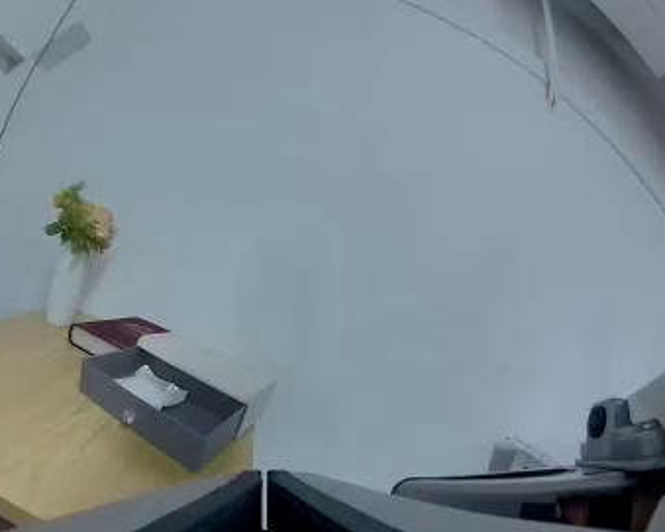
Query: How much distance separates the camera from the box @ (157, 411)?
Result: 11.4 in
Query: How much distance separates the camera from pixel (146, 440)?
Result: 11.3 in
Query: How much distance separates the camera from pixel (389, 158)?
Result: 34.1 in
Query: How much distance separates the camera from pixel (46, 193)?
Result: 25.2 in
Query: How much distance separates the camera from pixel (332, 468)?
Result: 29.1 in
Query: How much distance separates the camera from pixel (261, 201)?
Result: 30.6 in
